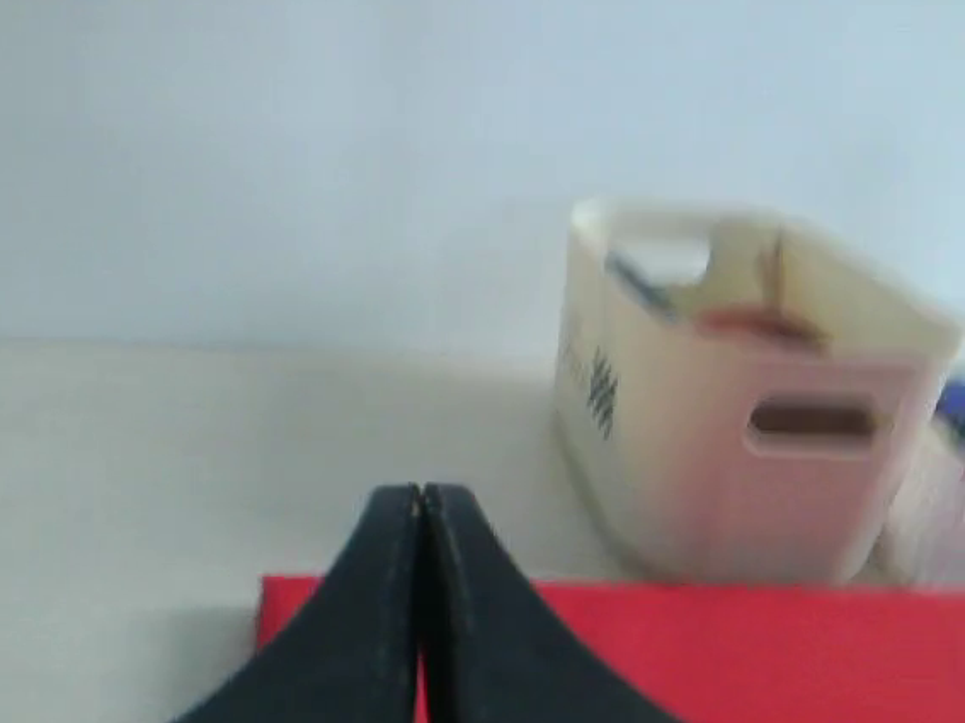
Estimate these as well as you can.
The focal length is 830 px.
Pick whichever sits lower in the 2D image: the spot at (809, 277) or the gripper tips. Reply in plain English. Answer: The gripper tips are lower in the 2D image.
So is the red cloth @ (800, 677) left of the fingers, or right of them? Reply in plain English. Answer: Confirmed: right.
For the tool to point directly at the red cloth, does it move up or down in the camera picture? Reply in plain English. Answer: Head down to aim at the red cloth.
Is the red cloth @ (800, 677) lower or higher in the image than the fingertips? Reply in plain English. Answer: The red cloth @ (800, 677) is lower in the image.
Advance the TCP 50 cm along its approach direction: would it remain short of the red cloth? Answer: No.
